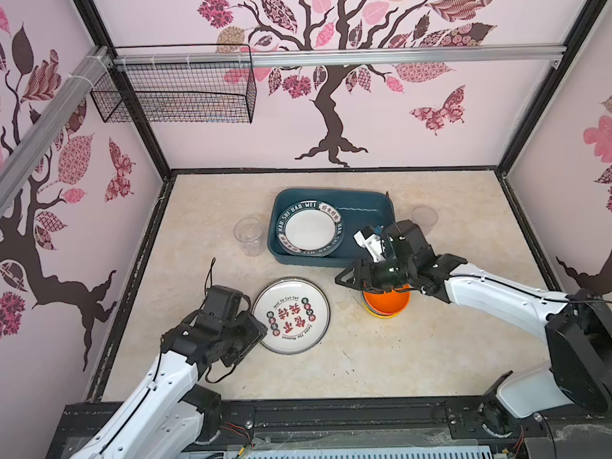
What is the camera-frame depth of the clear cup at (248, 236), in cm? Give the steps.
True span: about 11.2 cm
Edges: (248, 216), (248, 255)
Span in pixels = 255 - 216 = 39 px
Focal length: about 360 px
Depth = focal length * true span / span in pixels = 360 * 11.2 / 39 = 103.4 cm
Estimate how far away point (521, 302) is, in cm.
50.7
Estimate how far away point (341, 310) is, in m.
0.92
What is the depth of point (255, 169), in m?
1.28
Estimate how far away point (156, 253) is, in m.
1.05
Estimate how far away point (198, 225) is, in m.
1.10
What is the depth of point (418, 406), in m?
0.79
